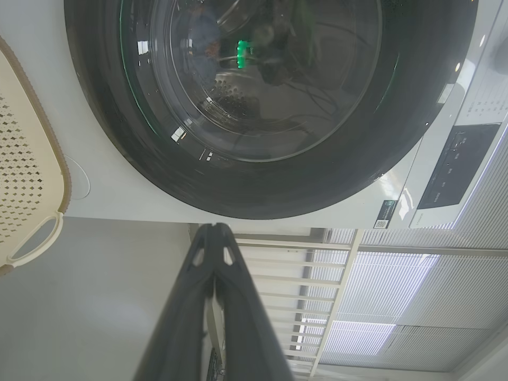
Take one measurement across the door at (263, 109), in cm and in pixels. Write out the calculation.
Actual size: about 43.1 cm
Edge pixels: (91, 109), (440, 109)
Size in pixels = 440 - 91 = 349 px
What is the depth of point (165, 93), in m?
0.381
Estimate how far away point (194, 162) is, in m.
0.392
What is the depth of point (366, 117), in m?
0.332
